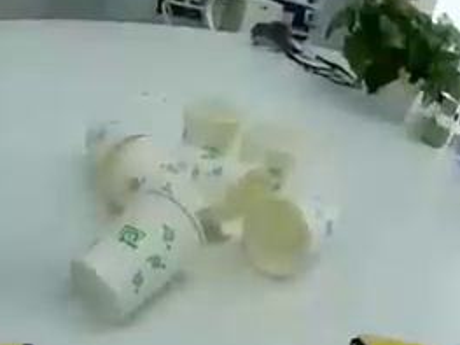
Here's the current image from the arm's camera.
- If the photo were rotated 180 degrees, which side of the leafy plant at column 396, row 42 would the paper cup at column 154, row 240 be on, right or left?
- Right.
- Which way, left or right, should the paper cup be pushed, as seen from the camera, to bring it to the middle of the picture?
- Right.
- A rope from the camera is just long enough to reach the leafy plant. Would it reach the paper cup too?
- Yes.
- Which would a lidar pulse from the camera bounce back from sooner: the paper cup or the leafy plant?
- The paper cup.
- Nudging the leafy plant so it sits further from the image's vertical centre line means moving it which way, left or right?
- Right.
